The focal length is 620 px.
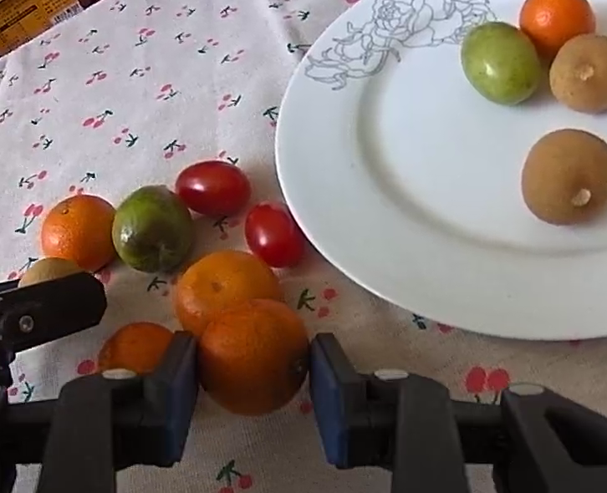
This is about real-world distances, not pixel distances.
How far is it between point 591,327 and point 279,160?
0.402ft

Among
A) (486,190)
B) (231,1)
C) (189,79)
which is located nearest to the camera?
(486,190)

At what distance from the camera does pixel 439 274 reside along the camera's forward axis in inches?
6.89

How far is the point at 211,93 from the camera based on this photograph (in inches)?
11.31

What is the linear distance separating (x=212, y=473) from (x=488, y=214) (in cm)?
11.4

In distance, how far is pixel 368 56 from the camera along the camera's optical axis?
0.25m

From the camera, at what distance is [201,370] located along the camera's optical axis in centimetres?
13.9

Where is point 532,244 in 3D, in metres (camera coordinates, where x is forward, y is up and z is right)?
(0.177, 0.000, 0.068)

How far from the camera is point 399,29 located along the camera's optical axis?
25.3cm

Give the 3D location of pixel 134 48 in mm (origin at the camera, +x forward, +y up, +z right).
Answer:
(349, 118, -100)

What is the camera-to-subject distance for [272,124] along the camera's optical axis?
10.10 inches

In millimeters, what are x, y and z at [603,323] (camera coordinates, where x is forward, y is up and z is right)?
(145, -20, 76)

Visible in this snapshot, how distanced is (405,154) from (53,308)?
5.06 inches

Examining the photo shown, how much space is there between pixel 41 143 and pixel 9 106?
0.217ft

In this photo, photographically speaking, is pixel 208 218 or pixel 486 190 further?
pixel 208 218

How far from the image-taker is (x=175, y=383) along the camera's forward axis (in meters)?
0.11

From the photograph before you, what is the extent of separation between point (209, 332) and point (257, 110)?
148 mm

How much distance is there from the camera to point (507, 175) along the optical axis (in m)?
0.20

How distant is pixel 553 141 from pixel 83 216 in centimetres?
16.7

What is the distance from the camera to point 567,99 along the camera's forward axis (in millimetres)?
189

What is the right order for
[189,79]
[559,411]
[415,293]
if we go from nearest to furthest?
[559,411]
[415,293]
[189,79]

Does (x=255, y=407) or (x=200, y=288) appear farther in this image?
(x=200, y=288)

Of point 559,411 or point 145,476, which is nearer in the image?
point 559,411
